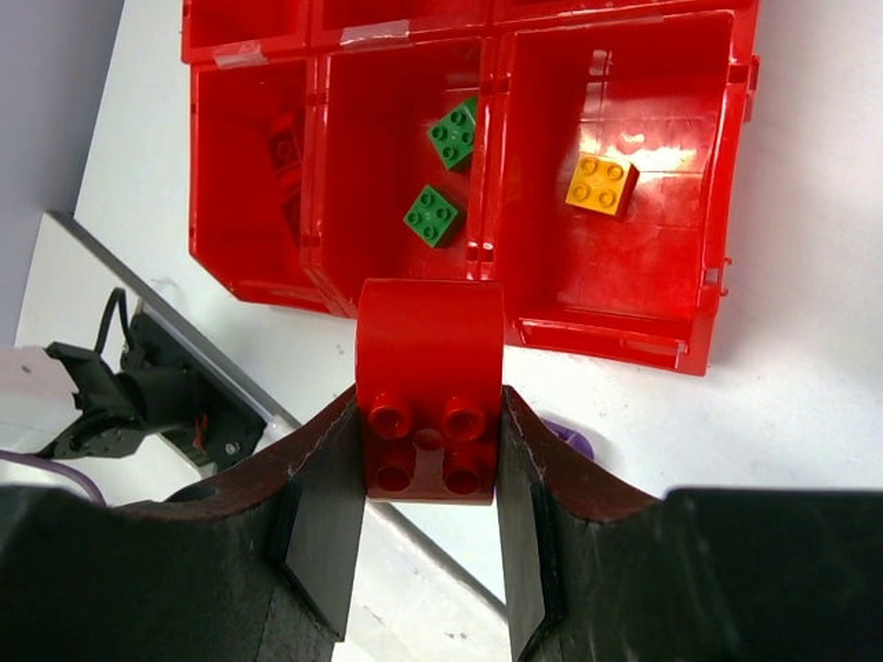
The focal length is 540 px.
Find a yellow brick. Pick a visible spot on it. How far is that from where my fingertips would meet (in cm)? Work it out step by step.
Where the fingertips would meet: at (432, 395), depth: about 14.9 cm
Yellow brick: at (602, 185), depth: about 31.8 cm
Forward = object depth - fingertip depth = 31.8 - 14.9 = 16.9 cm
Right of the fingertips: about 9.3 cm
Down from the fingertips: about -10.2 cm
Straight-line distance = sqrt(forward^2 + right^2 + down^2) = sqrt(16.9^2 + 9.3^2 + (-10.2)^2) = 21.8 cm
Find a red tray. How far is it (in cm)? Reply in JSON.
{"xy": [649, 83], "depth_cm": 31.1}
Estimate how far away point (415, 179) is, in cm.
39.5
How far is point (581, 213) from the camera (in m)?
0.343
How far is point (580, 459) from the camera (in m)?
0.092
